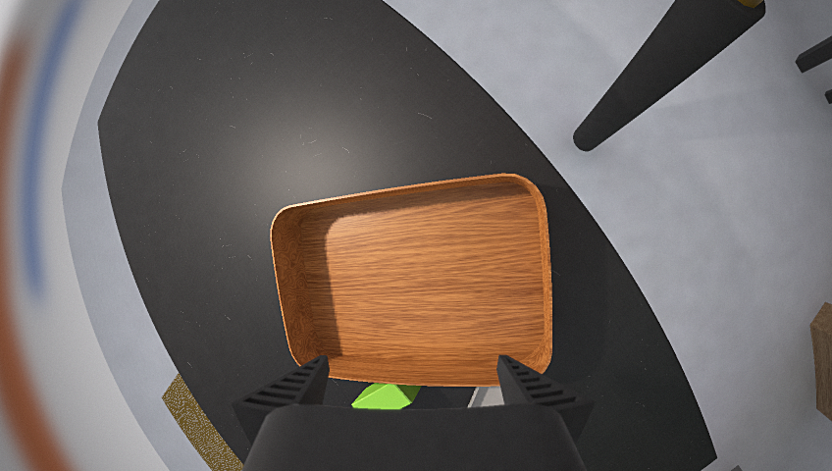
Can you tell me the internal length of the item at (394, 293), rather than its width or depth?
21.8 cm

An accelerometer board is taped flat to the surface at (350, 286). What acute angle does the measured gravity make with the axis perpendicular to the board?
0 degrees

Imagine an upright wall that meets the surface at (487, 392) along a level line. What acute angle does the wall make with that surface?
90 degrees

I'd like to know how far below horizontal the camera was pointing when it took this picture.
73 degrees

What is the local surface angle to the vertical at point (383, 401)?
90 degrees

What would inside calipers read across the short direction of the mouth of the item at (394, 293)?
14.8 cm

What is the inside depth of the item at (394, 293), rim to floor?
4.4 cm

